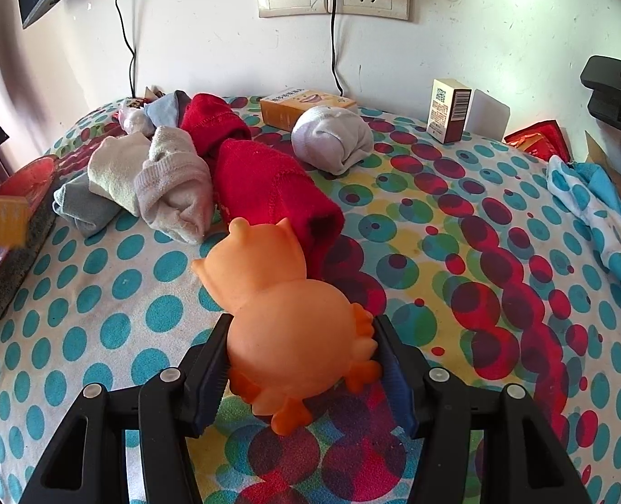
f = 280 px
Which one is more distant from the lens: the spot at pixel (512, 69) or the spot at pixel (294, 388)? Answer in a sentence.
The spot at pixel (512, 69) lies farther out.
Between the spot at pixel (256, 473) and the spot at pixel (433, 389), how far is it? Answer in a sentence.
That's roughly 8.1 cm.
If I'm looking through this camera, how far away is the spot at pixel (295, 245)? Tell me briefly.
About 11.1 cm.
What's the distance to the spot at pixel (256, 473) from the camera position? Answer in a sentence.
It's roughly 8.8 cm from the lens.
